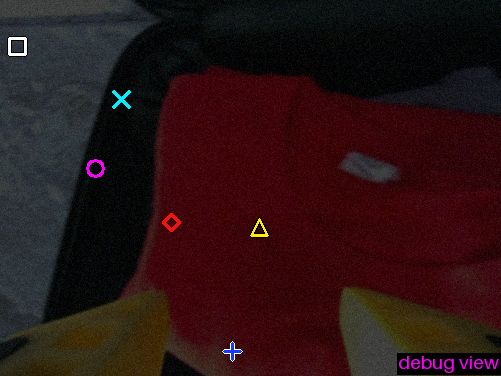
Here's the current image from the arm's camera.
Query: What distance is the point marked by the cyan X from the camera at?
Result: 25.5 centimeters
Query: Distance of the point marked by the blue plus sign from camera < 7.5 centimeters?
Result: no
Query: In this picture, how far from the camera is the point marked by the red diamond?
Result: 18.6 centimeters
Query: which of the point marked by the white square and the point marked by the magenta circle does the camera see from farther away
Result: the point marked by the white square
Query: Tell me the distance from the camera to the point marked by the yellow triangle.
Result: 18.1 centimeters
